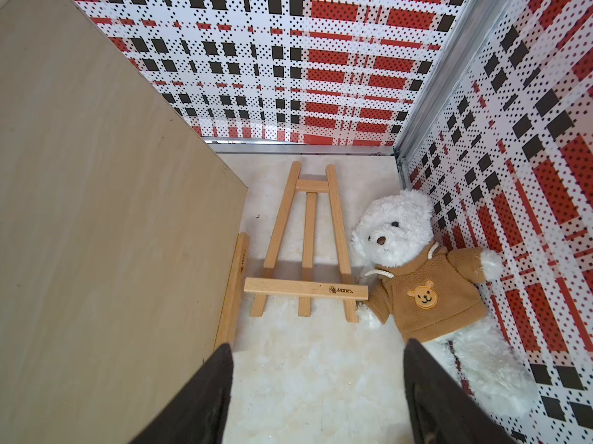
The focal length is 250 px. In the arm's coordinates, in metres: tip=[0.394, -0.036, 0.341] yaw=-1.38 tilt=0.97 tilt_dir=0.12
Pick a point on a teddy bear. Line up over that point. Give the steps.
Teddy bear: pixel (426, 292)
Going straight down, the gripper lands at: (291, 362)
Error right in the image ≈ 0.189 m
Error up in the image ≈ 0.086 m
Image right, in the arm's axes = (cos(yaw), sin(yaw)) = (cos(-1.38), sin(-1.38)) = (0.190, -0.982)
Image up, in the arm's axes = (-sin(yaw), cos(yaw)) = (0.982, 0.190)
Move = error right · image right + error up · image up = 0.189 · (0.190, -0.982) + 0.086 · (0.982, 0.190) = (0.120, -0.169) m
New position = tip + move = (0.394, -0.036) + (0.120, -0.169) = (0.514, -0.205) m
Length of the move = √(0.120² + (-0.169)²) = 0.207 m
Already lined up (within 0.02 m)? 0.207 ≥ 0.02, so no
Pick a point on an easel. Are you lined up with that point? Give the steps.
Easel: pixel (263, 285)
Going straight down, the gripper lands at: (291, 362)
Error right in the image ≈ -0.049 m
Error up in the image ≈ 0.096 m
Image right, in the arm's axes = (cos(yaw), sin(yaw)) = (cos(-1.38), sin(-1.38)) = (0.190, -0.982)
Image up, in the arm's axes = (-sin(yaw), cos(yaw)) = (0.982, 0.190)
Move = error right · image right + error up · image up = -0.049 · (0.190, -0.982) + 0.096 · (0.982, 0.190) = (0.085, 0.066) m
New position = tip + move = (0.394, -0.036) + (0.085, 0.066) = (0.479, 0.030) m
Length of the move = √(0.085² + 0.066²) = 0.108 m
Lined up (within 0.02 m)? 0.108 ≥ 0.02, so no
